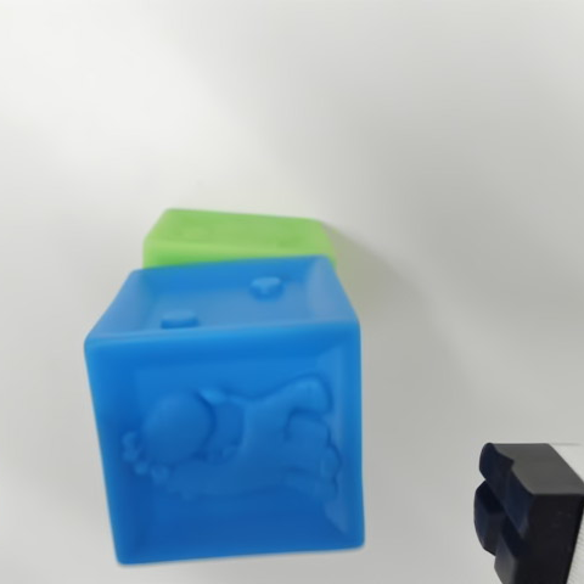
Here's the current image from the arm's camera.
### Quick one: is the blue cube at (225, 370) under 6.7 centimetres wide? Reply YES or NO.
YES

